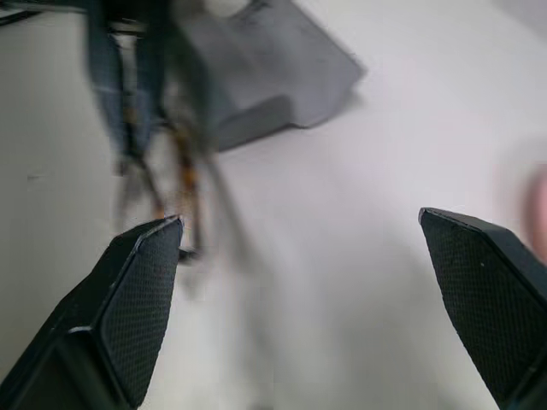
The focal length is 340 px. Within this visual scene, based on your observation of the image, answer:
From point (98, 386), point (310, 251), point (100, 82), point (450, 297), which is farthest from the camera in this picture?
point (310, 251)

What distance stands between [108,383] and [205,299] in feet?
0.34

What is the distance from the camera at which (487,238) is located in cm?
7.2

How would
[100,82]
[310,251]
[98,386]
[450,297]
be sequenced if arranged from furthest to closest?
[310,251], [100,82], [450,297], [98,386]

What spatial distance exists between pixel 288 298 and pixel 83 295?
123mm

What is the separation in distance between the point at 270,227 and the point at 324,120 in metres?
0.10

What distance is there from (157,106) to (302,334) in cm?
12.4

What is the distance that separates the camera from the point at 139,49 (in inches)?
5.56

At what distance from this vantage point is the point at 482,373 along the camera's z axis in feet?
0.24

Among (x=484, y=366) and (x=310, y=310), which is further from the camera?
(x=310, y=310)

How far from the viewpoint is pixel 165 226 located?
0.289 ft

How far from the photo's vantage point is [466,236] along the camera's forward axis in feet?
0.26

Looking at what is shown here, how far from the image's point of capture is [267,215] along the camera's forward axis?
0.20 m

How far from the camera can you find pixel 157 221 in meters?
0.09

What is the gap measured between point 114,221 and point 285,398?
0.392 feet

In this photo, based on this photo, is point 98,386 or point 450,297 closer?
point 98,386

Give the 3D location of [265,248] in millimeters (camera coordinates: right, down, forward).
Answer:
(-3, 25, 186)

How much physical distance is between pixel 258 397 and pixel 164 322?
8.5 centimetres

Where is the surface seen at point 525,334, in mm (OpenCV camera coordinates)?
(46, 24, 60)

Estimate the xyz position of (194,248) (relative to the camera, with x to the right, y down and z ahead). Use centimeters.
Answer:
(-4.0, 2.4, 17.8)

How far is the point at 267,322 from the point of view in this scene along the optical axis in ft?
0.53

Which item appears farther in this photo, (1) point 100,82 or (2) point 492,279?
(1) point 100,82

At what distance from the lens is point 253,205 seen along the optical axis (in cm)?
20.0
